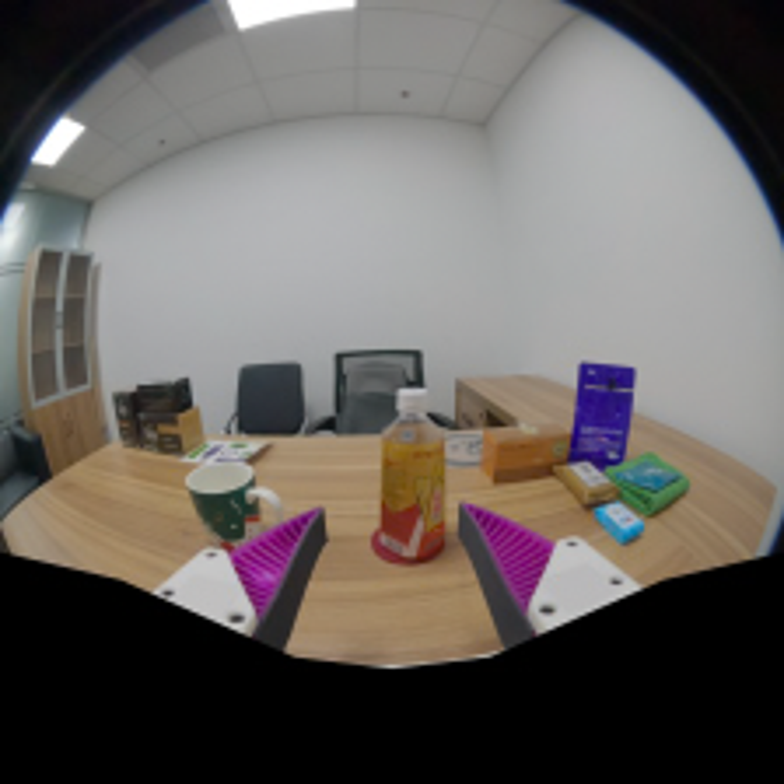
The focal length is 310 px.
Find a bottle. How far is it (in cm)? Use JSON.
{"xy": [411, 446], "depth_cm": 27.4}
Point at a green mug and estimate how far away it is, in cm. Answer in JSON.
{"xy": [225, 495], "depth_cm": 27.0}
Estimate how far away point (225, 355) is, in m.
1.645
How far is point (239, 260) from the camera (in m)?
1.547
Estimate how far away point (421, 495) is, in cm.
28.1
